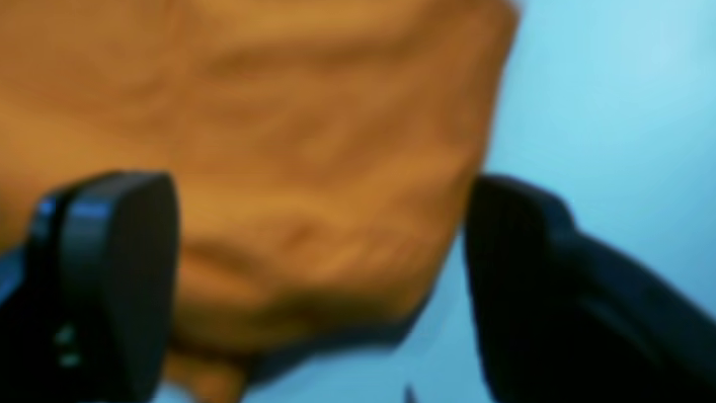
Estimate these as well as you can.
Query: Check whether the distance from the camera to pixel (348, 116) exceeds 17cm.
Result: Yes.
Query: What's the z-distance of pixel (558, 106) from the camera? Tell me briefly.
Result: The camera is 19.4cm from pixel (558, 106).
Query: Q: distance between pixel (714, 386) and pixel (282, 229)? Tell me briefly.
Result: Roughly 14.9cm in a straight line.
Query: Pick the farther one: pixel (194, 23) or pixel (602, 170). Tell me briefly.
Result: It's pixel (194, 23).
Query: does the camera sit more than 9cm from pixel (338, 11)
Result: Yes.
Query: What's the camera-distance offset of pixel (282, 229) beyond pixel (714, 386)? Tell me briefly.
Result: Roughly 13.6cm.
